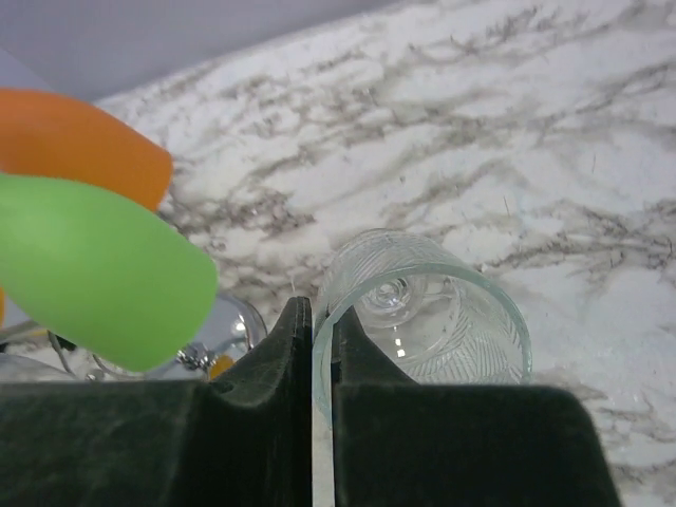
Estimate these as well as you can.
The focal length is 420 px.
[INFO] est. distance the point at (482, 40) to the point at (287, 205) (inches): 11.7
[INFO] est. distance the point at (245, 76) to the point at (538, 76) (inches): 16.6
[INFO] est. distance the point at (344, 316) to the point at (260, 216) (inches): 15.6
